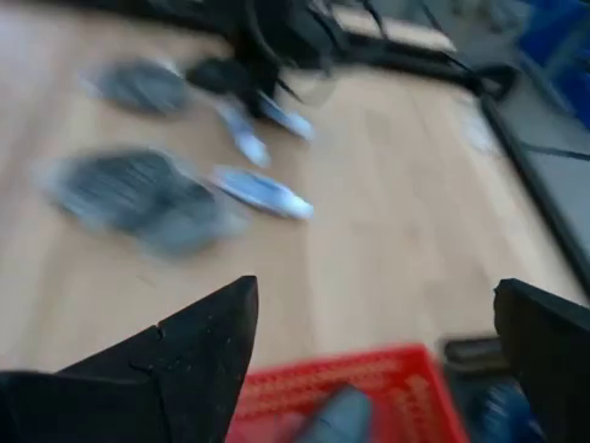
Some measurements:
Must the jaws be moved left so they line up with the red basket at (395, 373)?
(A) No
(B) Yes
A

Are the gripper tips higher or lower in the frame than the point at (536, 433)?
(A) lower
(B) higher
B

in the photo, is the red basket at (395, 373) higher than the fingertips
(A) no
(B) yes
A

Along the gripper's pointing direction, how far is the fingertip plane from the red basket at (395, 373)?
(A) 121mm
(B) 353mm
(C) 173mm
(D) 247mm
A

